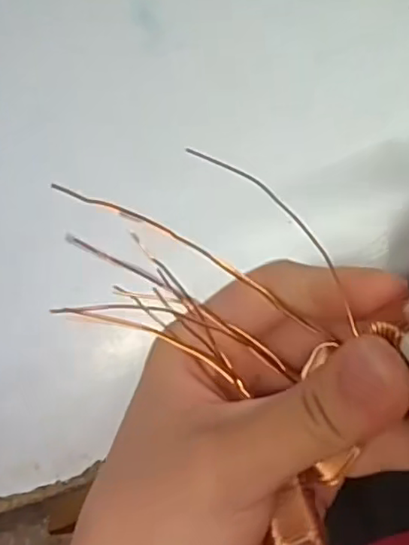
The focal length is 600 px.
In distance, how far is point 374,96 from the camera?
213mm

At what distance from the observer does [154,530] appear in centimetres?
14.5

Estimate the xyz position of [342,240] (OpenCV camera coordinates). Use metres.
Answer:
(0.050, -0.011, 0.204)

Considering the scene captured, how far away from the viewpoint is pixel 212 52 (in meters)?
0.225

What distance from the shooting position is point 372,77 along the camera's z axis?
21.4 centimetres

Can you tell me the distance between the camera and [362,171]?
21.2cm

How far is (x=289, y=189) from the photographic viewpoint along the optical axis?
0.213 metres

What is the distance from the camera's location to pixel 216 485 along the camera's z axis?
142 mm

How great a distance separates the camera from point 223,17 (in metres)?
0.225

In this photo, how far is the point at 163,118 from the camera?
0.228 metres
